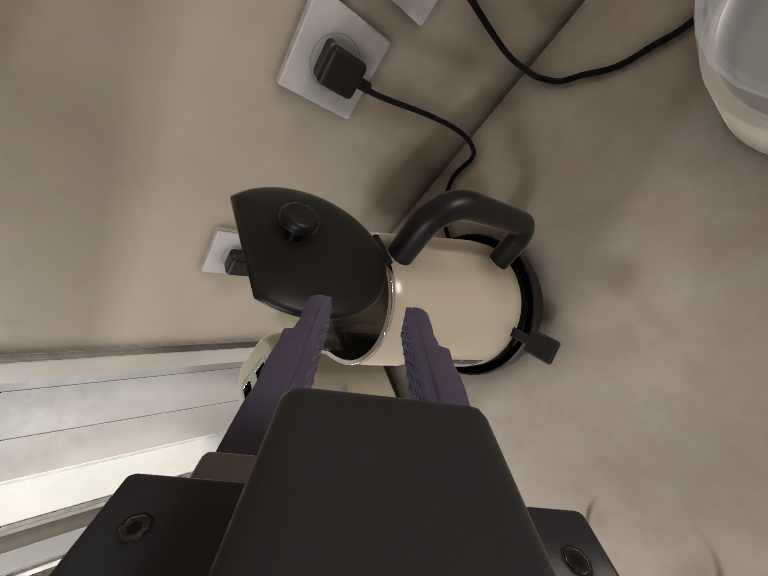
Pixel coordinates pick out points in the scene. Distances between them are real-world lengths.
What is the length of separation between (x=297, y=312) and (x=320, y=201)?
4.16 inches

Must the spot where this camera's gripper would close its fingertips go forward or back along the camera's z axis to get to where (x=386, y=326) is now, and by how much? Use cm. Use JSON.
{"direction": "forward", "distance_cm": 8.4}

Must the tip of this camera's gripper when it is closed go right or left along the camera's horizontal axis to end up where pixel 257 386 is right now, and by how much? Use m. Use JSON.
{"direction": "left", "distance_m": 0.028}

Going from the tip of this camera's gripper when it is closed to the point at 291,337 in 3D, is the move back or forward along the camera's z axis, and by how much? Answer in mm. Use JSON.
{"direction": "back", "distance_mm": 47}

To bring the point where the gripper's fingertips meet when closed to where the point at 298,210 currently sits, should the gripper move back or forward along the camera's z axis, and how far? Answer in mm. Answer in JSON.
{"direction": "forward", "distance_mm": 27}

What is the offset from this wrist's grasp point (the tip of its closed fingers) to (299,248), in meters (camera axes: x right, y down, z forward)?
(-0.044, -0.039, 0.034)

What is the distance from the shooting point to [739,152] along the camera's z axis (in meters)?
0.267

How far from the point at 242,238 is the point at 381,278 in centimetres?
9.2

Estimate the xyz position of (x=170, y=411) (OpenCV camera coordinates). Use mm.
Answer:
(-1012, 585, 1549)

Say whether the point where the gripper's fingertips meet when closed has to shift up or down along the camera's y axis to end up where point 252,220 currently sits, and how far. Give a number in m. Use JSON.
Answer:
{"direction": "up", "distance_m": 0.056}

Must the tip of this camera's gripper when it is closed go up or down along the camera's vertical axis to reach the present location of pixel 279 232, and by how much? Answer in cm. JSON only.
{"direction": "up", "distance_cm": 4.9}

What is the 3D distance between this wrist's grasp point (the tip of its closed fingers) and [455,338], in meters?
0.160

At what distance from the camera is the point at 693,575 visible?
0.889ft

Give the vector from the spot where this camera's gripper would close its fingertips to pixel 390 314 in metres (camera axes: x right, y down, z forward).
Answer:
(0.014, 0.006, 0.082)

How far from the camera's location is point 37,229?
33.9cm

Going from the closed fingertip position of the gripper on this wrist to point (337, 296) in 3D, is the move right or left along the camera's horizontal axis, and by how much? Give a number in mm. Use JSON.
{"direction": "left", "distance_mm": 19}

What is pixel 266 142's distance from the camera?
0.358 metres

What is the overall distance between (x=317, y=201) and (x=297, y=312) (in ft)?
0.340

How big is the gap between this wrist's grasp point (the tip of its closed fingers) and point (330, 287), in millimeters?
40

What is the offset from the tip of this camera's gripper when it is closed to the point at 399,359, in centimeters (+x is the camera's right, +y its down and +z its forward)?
(2.2, 4.9, 12.3)
